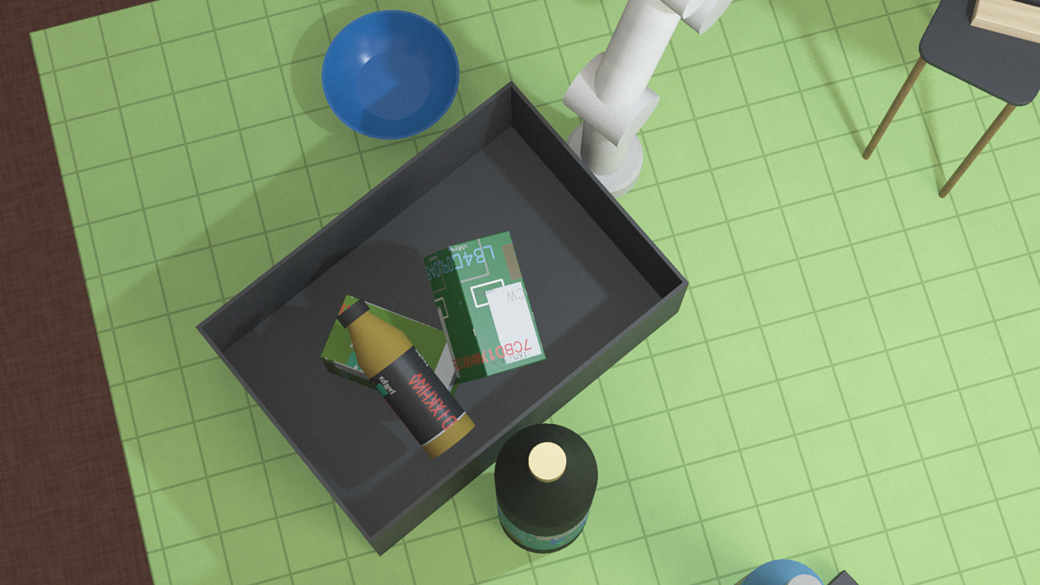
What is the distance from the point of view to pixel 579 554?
68.32 inches

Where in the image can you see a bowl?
(390,74)

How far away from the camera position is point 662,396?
177.2cm

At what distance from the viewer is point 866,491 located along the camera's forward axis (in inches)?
68.88

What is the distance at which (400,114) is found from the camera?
6.031 ft

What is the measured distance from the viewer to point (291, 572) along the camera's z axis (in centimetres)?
173.1

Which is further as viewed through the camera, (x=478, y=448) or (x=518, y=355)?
(x=478, y=448)

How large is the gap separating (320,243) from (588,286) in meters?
0.275

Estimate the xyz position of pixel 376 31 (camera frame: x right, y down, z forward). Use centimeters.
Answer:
(-14.7, -26.8, 184.4)

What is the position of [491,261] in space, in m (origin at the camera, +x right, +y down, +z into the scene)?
(-0.026, -0.028, 1.650)

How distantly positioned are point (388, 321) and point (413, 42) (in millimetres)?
316

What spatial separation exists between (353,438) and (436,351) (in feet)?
0.437

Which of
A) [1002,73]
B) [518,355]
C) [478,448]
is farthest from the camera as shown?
[478,448]

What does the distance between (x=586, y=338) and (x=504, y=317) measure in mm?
160

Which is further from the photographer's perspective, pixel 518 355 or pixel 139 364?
pixel 139 364

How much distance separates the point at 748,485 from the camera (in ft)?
5.745

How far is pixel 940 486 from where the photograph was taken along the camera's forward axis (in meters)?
1.751

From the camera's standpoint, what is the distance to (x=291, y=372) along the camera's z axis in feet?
5.824
